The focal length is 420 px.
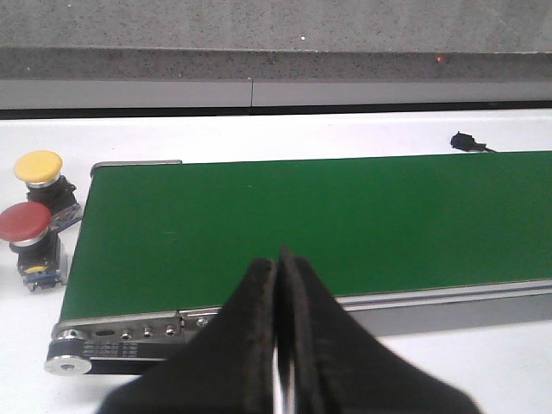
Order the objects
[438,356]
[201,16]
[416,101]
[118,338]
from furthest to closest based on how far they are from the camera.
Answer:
[416,101], [201,16], [438,356], [118,338]

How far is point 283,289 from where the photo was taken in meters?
0.109

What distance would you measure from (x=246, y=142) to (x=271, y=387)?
18.57 inches

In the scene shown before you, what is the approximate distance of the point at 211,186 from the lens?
374 mm

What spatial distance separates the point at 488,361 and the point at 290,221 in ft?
0.655

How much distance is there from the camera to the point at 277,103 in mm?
570

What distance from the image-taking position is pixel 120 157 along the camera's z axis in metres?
0.489

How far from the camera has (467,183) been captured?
40.1cm

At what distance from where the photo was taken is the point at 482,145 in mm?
552

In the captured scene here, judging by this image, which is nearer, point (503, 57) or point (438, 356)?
point (438, 356)

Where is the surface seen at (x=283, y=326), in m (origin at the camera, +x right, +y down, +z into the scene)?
(0.002, 0.034, 0.104)

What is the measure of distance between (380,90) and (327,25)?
11.2 centimetres

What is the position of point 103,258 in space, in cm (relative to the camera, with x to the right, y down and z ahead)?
(-12.7, 5.2, 31.3)

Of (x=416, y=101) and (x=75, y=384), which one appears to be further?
(x=416, y=101)

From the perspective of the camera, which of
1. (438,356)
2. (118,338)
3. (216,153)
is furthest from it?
(216,153)

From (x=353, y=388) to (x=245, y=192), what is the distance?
0.314 m

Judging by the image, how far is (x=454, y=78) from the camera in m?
0.570

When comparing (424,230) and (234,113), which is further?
(234,113)

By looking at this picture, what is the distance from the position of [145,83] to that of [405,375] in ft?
1.675

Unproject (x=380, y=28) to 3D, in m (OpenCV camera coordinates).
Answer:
(0.139, -0.213, 0.569)

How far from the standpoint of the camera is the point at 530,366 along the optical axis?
350 mm

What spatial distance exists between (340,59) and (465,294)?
317 mm

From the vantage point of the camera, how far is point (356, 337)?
76mm
